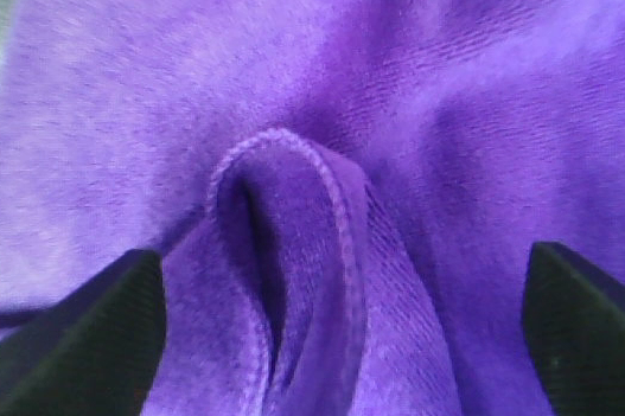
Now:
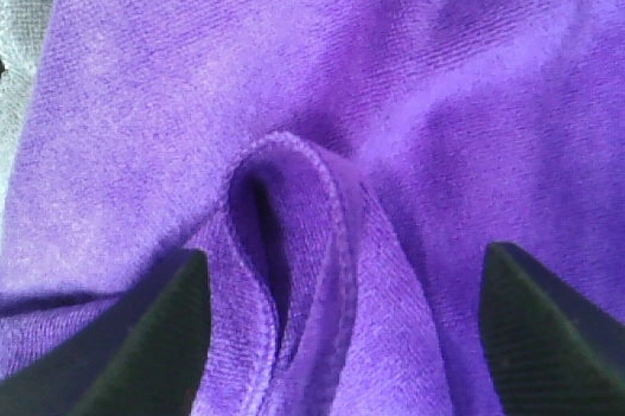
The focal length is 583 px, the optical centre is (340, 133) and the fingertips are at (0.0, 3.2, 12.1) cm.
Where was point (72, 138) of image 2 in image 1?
[41, 135]
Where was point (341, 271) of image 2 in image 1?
[347, 289]
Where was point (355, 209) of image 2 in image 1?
[360, 215]
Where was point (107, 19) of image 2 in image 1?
[81, 2]
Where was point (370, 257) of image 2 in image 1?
[375, 269]
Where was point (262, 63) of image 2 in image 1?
[255, 53]
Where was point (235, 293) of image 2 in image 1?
[224, 309]
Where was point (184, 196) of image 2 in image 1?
[167, 200]
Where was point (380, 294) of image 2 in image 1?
[386, 310]
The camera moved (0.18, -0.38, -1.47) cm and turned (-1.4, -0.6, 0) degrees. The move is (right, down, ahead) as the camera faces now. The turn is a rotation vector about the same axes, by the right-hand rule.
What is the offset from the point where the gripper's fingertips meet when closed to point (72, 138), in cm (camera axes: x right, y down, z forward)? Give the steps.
Same point in image 1: (41, 135)
Lens distortion: small
With the camera's turn undone = (41, 135) rotated by (1.4, 0.6, 0) degrees = (49, 121)
Parallax in x = 49 - 72 = -23 px
Pixels from centre = 49 - 340 = -291 px
Depth = (focal length * move right - pixels from centre * move ahead) / parallax = (583 * 0.18 - (-291) * (-1.47)) / (-23) = (104.94 - 427.77) / (-23) = -322.83 / (-23) = 14.0 cm
Right of the camera = (x - centre x) * depth / focal length = (72 - 340) * 14.0 / 583 = -6.4 cm
Down from the camera = (y - centre y) * depth / focal length = (138 - 133) * 14.0 / 583 = 0.1 cm
From the fingertips = (right, down, depth) - fingertips = (-6.4, 0.1, 14.0) - (0.0, 3.2, 12.1) = (-6.4, -3.1, 1.9) cm
Would closing now pinch that exact spot? no
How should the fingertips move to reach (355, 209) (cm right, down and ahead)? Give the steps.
Same point in image 1: (360, 215)
Lens distortion: small
With the camera's turn undone = (360, 215) rotated by (1.4, 0.6, 0) degrees = (366, 201)
Parallax in x = 366 - 355 = 11 px
Pixels from centre = 366 - 340 = 26 px
Depth = (focal length * move right - pixels from centre * move ahead) / parallax = (583 * 0.18 - 26 * (-1.47)) / 11 = (104.94 - (-38.22)) / 11 = 143.16 / 11 = 13.0 cm
Right of the camera = (x - centre x) * depth / focal length = (355 - 340) * 13.0 / 583 = 0.3 cm
Down from the camera = (y - centre y) * depth / focal length = (209 - 133) * 13.0 / 583 = 1.7 cm
From the fingertips = (right, down, depth) - fingertips = (0.3, 1.7, 13.0) - (0.0, 3.2, 12.1) = (0.3, -1.5, 0.9) cm
Would closing now pinch that exact spot? maybe
